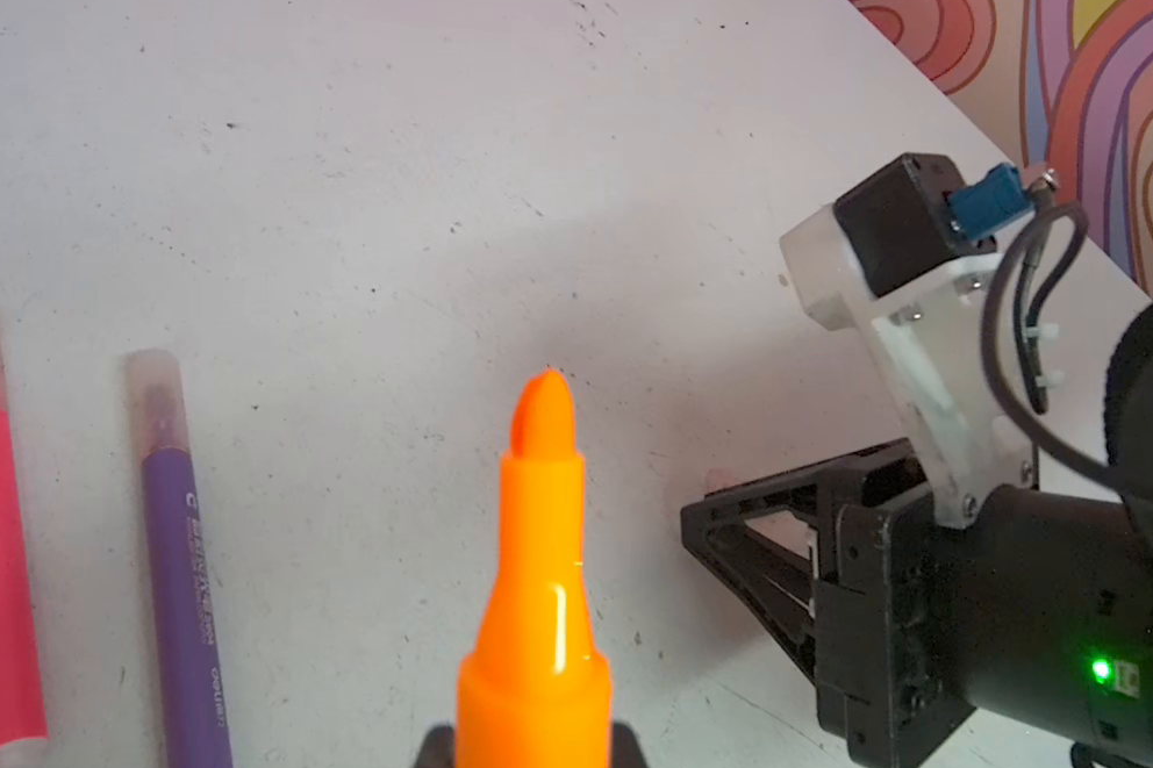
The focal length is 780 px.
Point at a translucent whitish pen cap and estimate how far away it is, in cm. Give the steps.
Pixel: (151, 367)
Opposite edges: (149, 350), (163, 449)
Size in the image = sqrt((163 - 149)**2 + (449 - 350)**2) = 100 px
Physical size ~ 3.5 cm
Distance = focal length * physical size / size in the image = 780 * 3.5 / 100 = 27.3 cm
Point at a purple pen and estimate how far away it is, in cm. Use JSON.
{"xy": [198, 736], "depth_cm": 20.7}
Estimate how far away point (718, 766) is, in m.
0.259
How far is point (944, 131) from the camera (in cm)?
58.5
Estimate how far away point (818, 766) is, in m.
0.270
